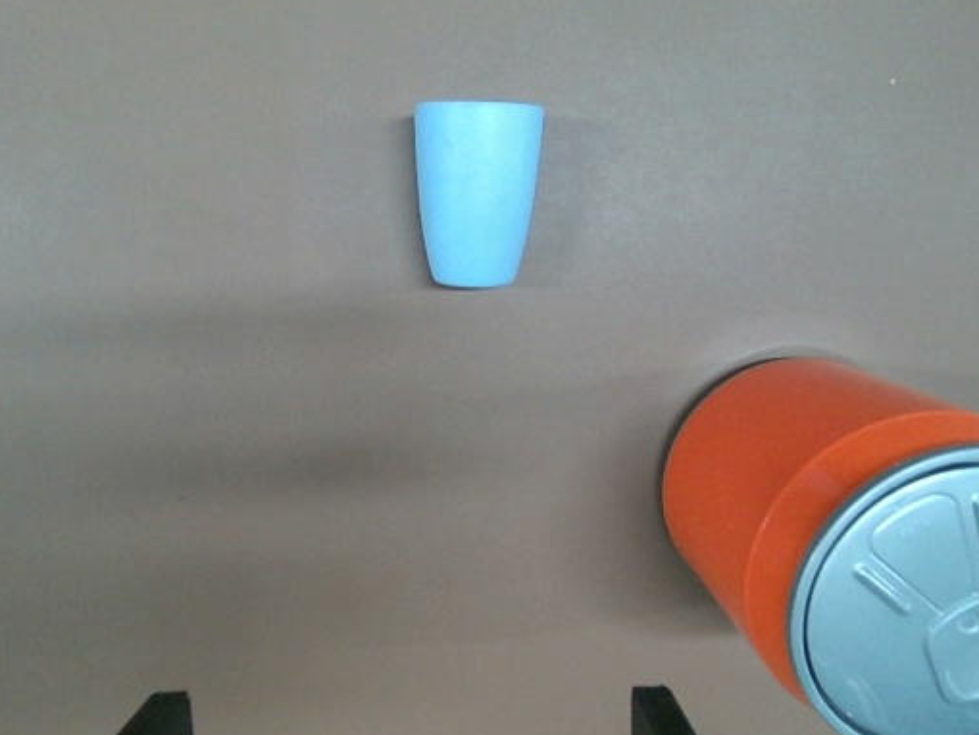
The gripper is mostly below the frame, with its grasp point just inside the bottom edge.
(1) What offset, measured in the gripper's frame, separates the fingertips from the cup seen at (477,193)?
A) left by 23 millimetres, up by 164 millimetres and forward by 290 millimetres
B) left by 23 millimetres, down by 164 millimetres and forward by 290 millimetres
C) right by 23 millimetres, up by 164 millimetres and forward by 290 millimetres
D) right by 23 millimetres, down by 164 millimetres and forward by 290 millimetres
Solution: C
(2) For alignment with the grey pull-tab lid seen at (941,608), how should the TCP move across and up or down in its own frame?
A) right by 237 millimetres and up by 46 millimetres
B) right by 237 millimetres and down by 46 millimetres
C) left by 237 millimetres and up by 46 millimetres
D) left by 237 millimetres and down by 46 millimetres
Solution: B
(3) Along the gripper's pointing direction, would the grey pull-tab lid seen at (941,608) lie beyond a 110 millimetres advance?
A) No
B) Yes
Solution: B
